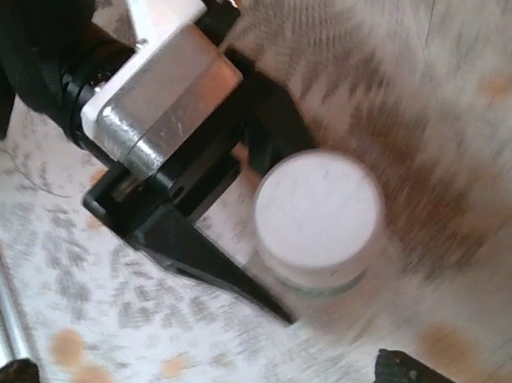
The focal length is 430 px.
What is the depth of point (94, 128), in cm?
12.6
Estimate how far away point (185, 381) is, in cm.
29.7
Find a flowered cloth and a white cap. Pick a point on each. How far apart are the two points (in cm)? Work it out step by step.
Flowered cloth: pixel (462, 97), depth ≈ 30.1 cm
White cap: pixel (319, 209), depth ≈ 12.3 cm
Gap in the image plane ≈ 17.6 cm
Depth gap = 30.1 − 12.3 = 17.8 cm
Distance = √(gap in the image plane² + depth gap²) = √(17.6² + 17.8²) = 25.0 cm
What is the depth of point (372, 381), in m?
0.263
